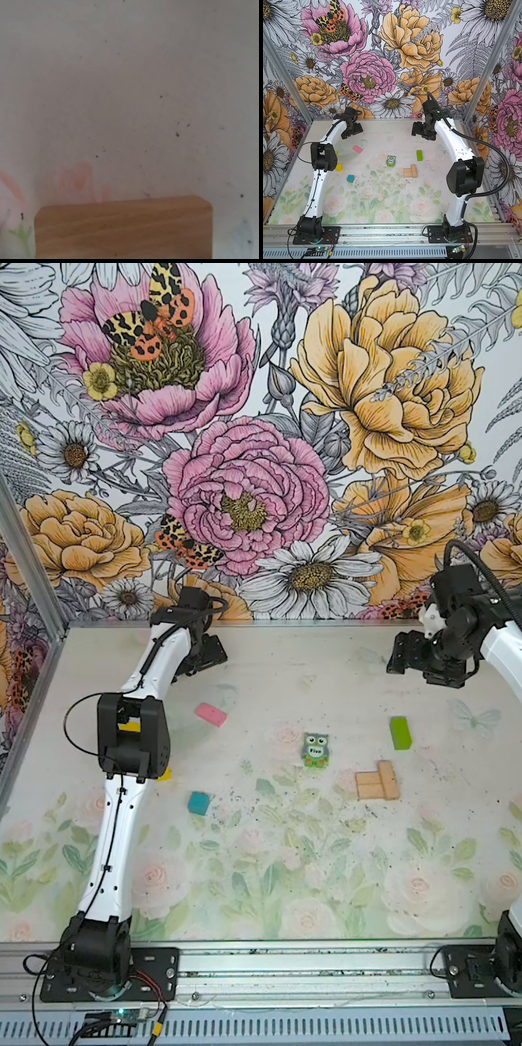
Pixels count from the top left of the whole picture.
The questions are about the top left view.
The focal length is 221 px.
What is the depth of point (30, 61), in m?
0.096
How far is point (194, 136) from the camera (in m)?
0.106
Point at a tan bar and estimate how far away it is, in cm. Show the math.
Location: (123, 236)
Edges: (35, 242), (213, 230)
Span in pixels = √((213 − 35)² + (242 − 230)²) = 178 px
Actual span ≈ 7.5 cm
Distance from the camera = focal length × actual span ÷ span in pixels = 221 × 7.5 ÷ 178 = 9.3 cm
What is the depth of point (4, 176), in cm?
9.9
